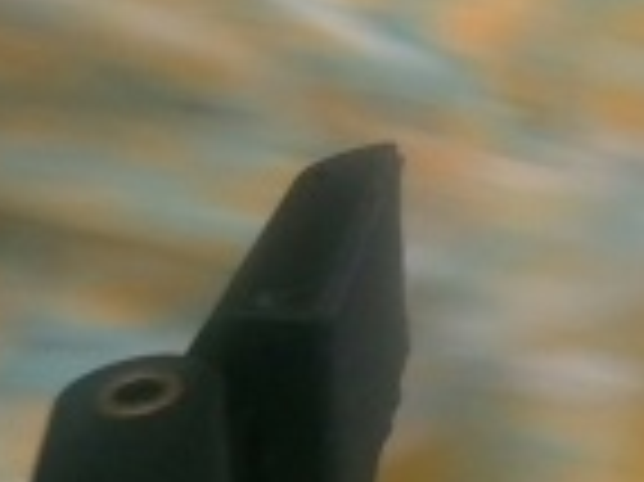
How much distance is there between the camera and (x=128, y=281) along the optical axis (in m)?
0.274

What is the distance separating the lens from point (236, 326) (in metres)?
0.072

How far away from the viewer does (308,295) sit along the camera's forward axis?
0.242 ft

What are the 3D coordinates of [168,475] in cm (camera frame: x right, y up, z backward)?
(-0.8, -1.4, -6.1)

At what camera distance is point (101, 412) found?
0.067 m

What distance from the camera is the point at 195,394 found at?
0.068m

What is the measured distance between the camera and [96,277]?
0.905 ft

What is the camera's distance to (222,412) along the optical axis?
2.63 inches

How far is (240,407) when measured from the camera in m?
0.074

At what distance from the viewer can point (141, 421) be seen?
0.217 feet
